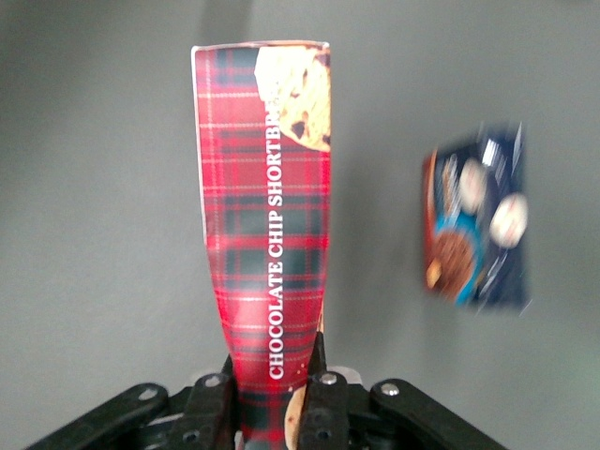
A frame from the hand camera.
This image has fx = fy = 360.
Query: Report the depth value at the box at column 266, row 225. Answer in centimetres.
Result: 10.9
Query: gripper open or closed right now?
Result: It's partly open, with the jaws closed around an item.
Query: How much farther from the viewer is the surface at column 202, row 22 than the surface at column 148, row 403? Answer in centimetres.
Result: 28.9
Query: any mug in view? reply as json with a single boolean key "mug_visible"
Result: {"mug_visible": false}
Query: Tell me the distance between the camera and the surface at column 332, row 258. Answer in centimetres.
Result: 40.2
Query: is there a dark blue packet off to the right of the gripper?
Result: Yes, there's a dark blue packet on the right.
Query: What's the camera depth reading for the surface at column 482, row 151? Answer in centimetres.
Result: 32.0
